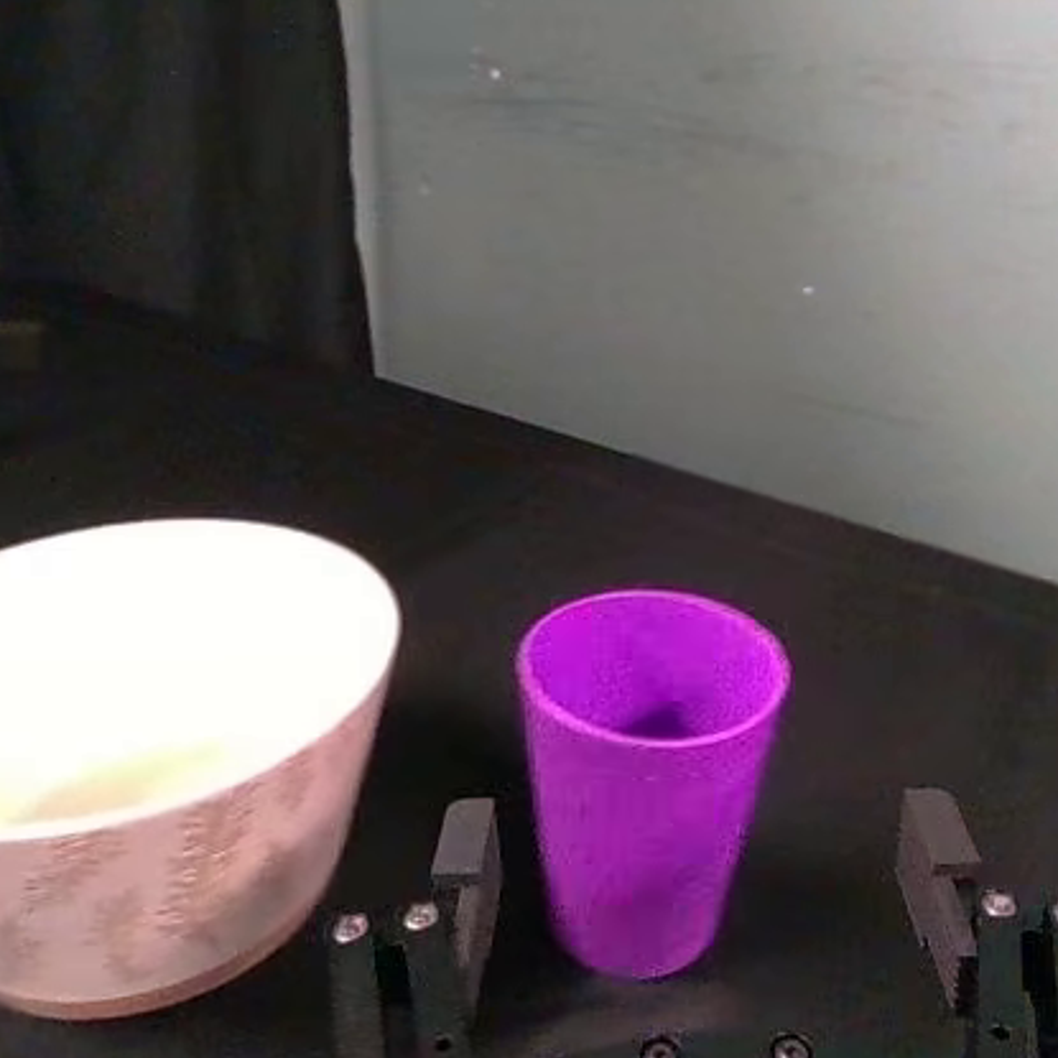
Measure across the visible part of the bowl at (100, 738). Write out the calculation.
True span ≈ 13.1 cm
Opposite edges: (108, 526), (108, 1018)
Span in the image = 1018 - 526 = 492 px
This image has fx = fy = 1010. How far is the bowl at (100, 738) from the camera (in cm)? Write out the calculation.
Distance = focal length × true span / span in the image = 1010 × 13.1 / 492 = 26.9 cm
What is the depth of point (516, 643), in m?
0.40
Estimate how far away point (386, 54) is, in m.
0.95
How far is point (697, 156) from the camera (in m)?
0.81
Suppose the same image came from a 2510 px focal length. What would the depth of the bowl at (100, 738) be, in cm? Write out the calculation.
Distance = focal length × true span / span in the image = 2510 × 13.1 / 492 = 66.8 cm
